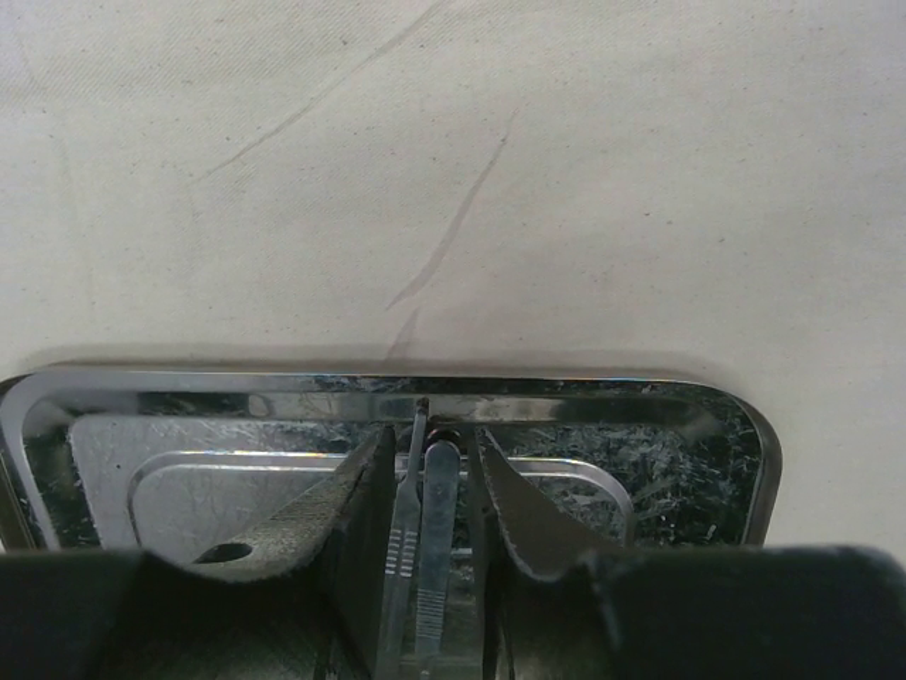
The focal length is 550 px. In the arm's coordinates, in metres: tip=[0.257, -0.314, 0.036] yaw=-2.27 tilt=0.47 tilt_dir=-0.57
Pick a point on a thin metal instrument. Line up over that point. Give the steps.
Thin metal instrument: pixel (406, 509)
Spot straight below the gripper: (437, 404)
Error right in the picture: about -0.010 m
Error up in the picture: about -0.037 m
Picture right, in the arm's axes = (cos(yaw), sin(yaw)) = (cos(-2.27), sin(-2.27)) = (-0.644, -0.765)
Picture up, in the arm's axes = (-sin(yaw), cos(yaw)) = (0.765, -0.644)
Move = error right * picture right + error up * picture up = -0.010 * (-0.644, -0.765) + (-0.037) * (0.765, -0.644) = (-0.022, 0.031) m
New position = tip + move = (0.257, -0.314) + (-0.022, 0.031) = (0.235, -0.283) m
Length of the move = sqrt((-0.022)^2 + 0.031^2) = 0.038 m
Lined up to begin with (within 0.02 m)? 0.038 >= 0.02, so no
